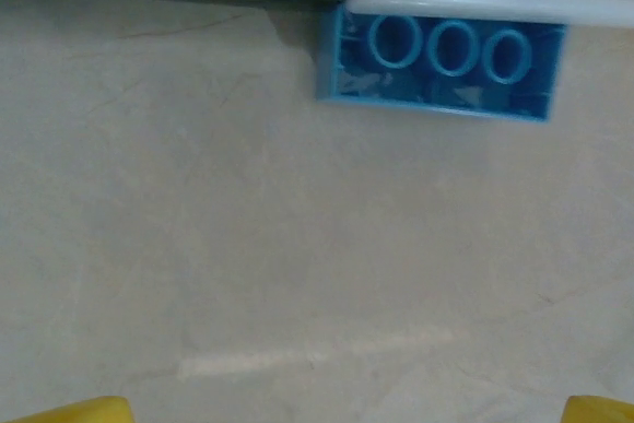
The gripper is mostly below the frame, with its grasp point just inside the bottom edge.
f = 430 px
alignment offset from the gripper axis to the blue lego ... Right 3.9 cm, then up 6.7 cm
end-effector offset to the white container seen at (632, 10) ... Right 7.2 cm, then up 8.1 cm, then forward 5.5 cm
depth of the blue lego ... 11.4 cm
